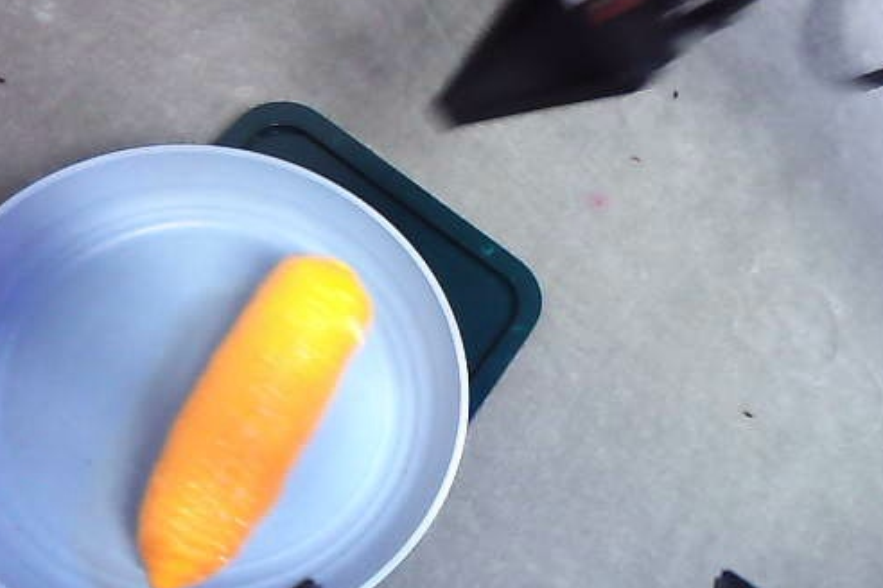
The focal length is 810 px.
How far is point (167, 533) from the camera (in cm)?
29.6
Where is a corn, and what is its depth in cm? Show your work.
Position in the image: (259, 422)
Edges: (190, 394), (300, 455)
Span in pixels = √((300 - 190)² + (455 - 394)²) = 126 px
True span ≈ 4.7 cm
Depth = focal length · true span / span in pixels = 810 · 4.7 / 126 = 30.2 cm
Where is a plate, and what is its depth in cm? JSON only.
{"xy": [60, 294], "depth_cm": 33.0}
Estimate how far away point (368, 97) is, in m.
0.408
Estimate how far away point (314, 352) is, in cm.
32.0
